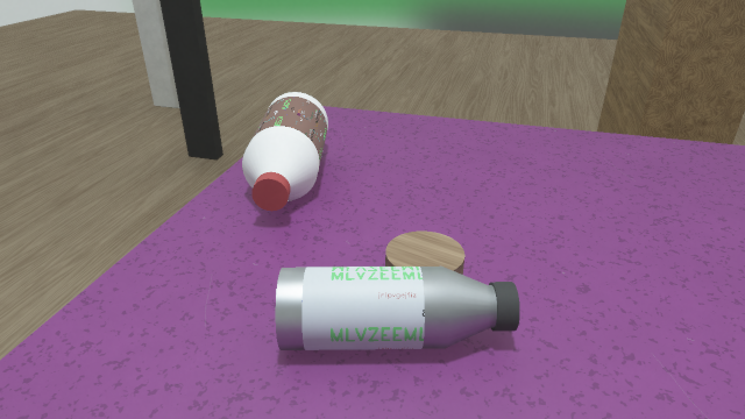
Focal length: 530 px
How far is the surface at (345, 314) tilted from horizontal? 59 deg.
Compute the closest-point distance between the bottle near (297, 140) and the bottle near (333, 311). 0.11 metres.
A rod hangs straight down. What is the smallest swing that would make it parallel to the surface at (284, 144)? 54 deg.
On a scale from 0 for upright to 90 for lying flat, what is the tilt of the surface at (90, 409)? 90 deg.
